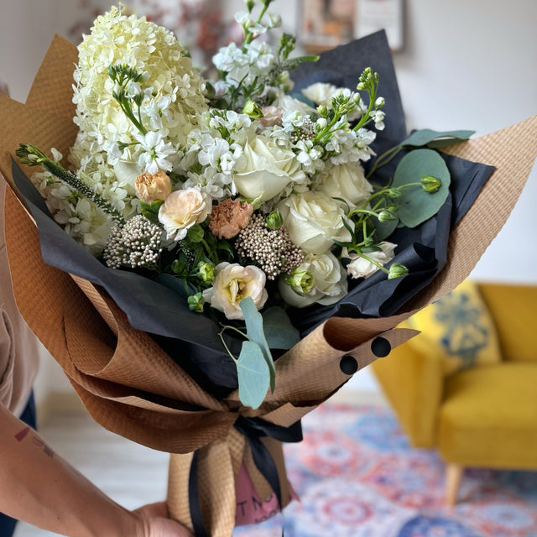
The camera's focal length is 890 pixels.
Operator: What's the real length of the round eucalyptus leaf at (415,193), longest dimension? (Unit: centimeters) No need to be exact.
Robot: Somewhere around 8 cm.
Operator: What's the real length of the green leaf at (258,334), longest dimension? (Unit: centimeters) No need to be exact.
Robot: Somewhere around 8 cm.
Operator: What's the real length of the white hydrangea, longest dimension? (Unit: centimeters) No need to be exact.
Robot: Somewhere around 20 cm.
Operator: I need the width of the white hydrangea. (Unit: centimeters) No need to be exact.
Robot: That'd be about 11 cm.
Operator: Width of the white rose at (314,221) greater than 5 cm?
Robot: yes
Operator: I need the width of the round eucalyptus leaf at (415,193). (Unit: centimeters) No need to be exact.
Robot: 5 cm wide.
